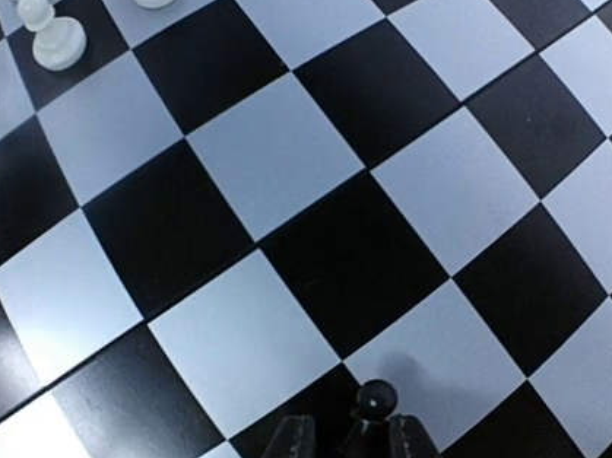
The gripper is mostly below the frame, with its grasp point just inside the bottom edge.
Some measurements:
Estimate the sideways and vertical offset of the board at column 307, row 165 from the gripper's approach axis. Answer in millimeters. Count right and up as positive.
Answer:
-10, 42
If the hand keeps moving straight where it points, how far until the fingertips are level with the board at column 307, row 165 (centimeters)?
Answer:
4.6
